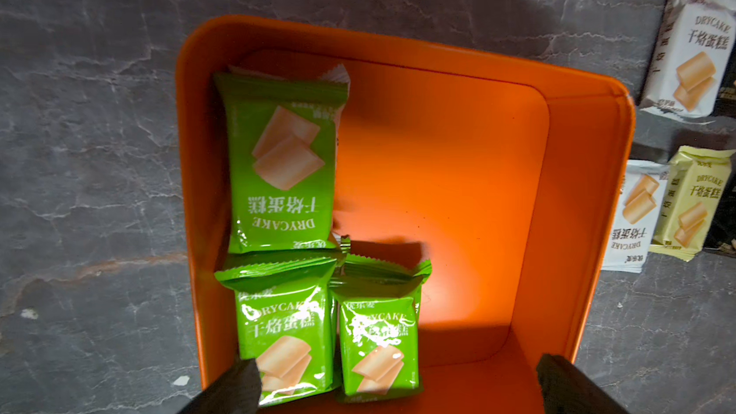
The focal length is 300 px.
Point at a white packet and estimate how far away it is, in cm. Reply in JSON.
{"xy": [696, 37], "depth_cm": 18.3}
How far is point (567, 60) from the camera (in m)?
0.184
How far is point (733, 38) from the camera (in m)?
0.188
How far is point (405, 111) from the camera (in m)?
0.167
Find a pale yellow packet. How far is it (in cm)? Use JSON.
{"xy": [699, 172], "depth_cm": 21.2}
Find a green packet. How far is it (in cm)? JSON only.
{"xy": [281, 115], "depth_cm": 12.5}
